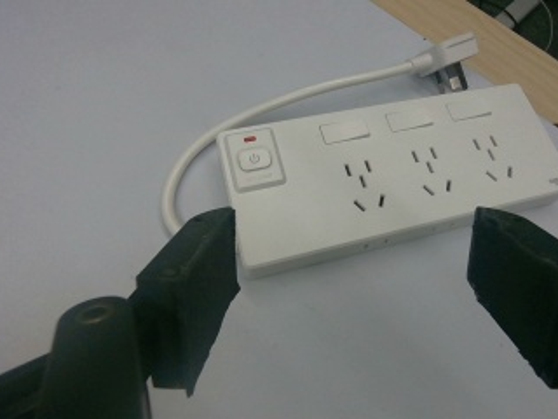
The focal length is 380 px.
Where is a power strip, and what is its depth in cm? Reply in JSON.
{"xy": [353, 180], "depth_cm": 22.1}
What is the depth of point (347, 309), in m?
0.22
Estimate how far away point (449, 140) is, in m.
0.24
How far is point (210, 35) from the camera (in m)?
0.28
